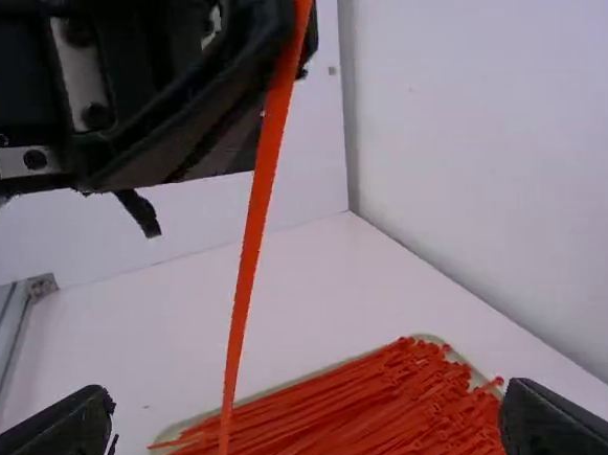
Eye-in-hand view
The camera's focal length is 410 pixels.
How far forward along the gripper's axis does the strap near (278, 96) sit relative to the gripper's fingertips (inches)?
0.9 in
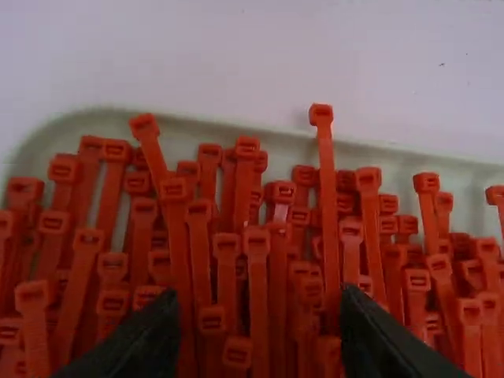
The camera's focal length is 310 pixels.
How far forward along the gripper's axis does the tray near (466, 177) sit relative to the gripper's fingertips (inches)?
2.4 in
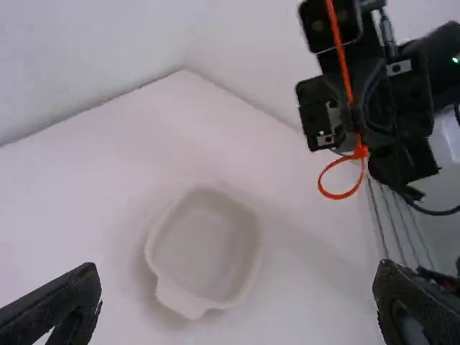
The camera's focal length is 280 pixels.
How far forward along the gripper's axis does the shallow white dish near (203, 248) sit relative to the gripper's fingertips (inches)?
10.0 in
